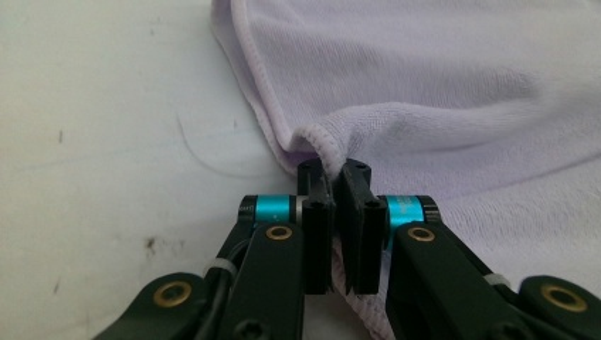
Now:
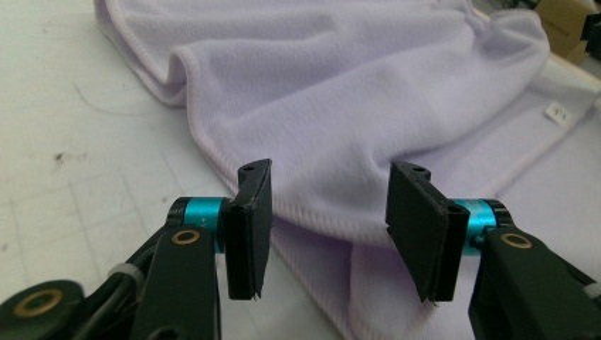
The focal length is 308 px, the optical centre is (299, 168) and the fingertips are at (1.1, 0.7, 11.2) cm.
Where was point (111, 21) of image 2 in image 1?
[231, 25]
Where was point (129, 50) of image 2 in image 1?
[246, 69]
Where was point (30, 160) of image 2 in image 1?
[117, 245]
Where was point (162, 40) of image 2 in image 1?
[292, 61]
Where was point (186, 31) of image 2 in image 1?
[326, 55]
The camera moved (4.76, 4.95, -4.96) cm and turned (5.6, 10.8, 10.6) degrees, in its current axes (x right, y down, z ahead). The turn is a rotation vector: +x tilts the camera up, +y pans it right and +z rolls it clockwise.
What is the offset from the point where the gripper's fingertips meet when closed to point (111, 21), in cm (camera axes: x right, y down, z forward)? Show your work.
Same point in image 1: (231, 25)
Lens distortion: small
With the camera's turn undone = (231, 25) rotated by (-5.6, -10.8, -10.6) degrees = (147, 72)
Shift in y = 72 − 21 = 51 px
Pixels from centre = 72 − 168 = -96 px
Depth = (focal length × move down − pixels from centre × move ahead) ÷ shift = (308 × 4.95 − (-96) × (-4.96)) ÷ 51 = (1524.6 − 476.16) ÷ 51 = 1048.44 ÷ 51 = 20.6 cm
Right of the camera ≈ -12.7 cm
Down from the camera ≈ -10.0 cm
From the fingertips = (right, down, depth) − fingertips = (-12.7, -10.0, 20.6) − (1.1, 0.7, 11.2) = (-13.8, -10.7, 9.4) cm
Would the fingertips close on that exact spot? no
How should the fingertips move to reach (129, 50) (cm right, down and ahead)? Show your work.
Same point in image 1: (246, 69)
Lens distortion: small
With the camera's turn undone = (246, 69) rotated by (-5.6, -10.8, -10.6) degrees = (170, 114)
Shift in y = 114 − 50 = 64 px
Pixels from centre = 114 − 168 = -54 px
Depth = (focal length × move down − pixels from centre × move ahead) ÷ shift = (308 × 4.95 − (-54) × (-4.96)) ÷ 64 = (1524.6 − 267.84) ÷ 64 = 1256.76 ÷ 64 = 19.6 cm
Right of the camera ≈ -11.0 cm
Down from the camera ≈ -7.6 cm
From the fingertips = (right, down, depth) − fingertips = (-11.0, -7.6, 19.6) − (1.1, 0.7, 11.2) = (-12.1, -8.3, 8.4) cm
Would the fingertips close on that exact spot? no
